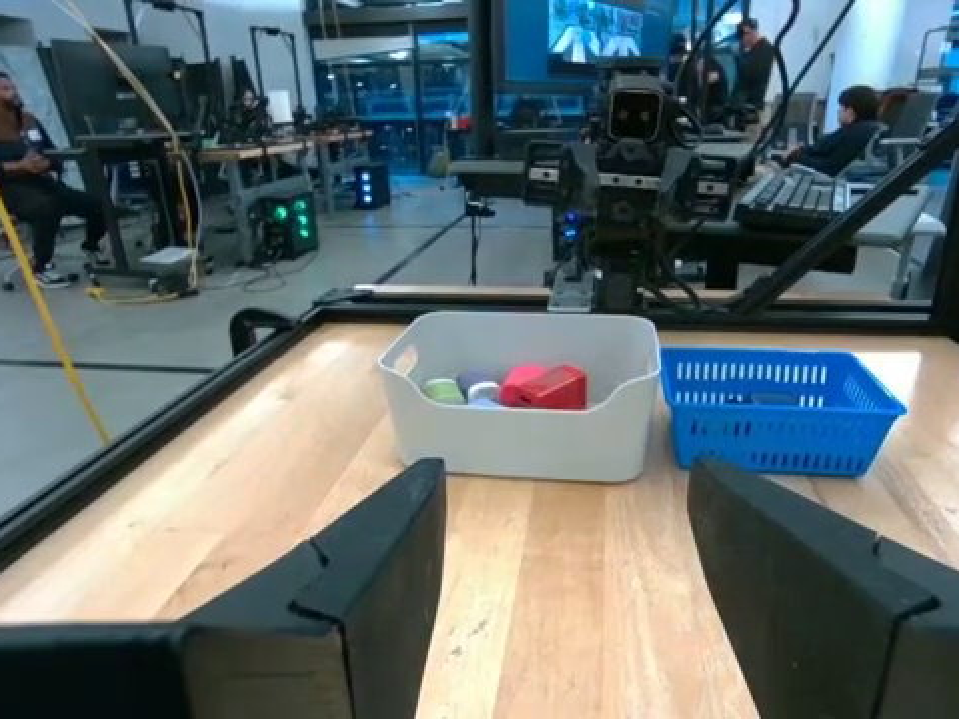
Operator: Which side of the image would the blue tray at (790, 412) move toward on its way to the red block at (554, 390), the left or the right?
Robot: Left.
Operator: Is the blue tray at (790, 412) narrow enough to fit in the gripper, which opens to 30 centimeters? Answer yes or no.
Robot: Yes.
